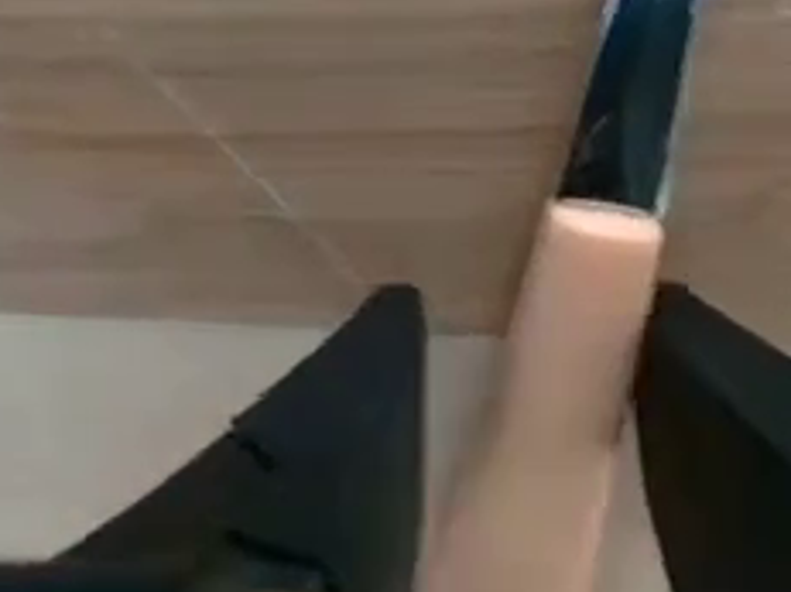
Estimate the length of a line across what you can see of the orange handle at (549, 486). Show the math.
True size ≈ 1.4 cm
Edge pixels: (463, 469), (607, 498)
Apparent size = sqrt((607 - 463)^2 + (498 - 469)^2) = 147 px
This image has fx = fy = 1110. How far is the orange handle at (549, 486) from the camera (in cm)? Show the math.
Depth = focal length * true size / apparent size = 1110 * 1.4 / 147 = 10.6 cm
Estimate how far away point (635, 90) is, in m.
0.099
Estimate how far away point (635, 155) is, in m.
0.101
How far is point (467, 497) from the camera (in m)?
0.109
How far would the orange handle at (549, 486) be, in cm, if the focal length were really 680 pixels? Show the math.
Depth = focal length * true size / apparent size = 680 * 1.4 / 147 = 6.5 cm
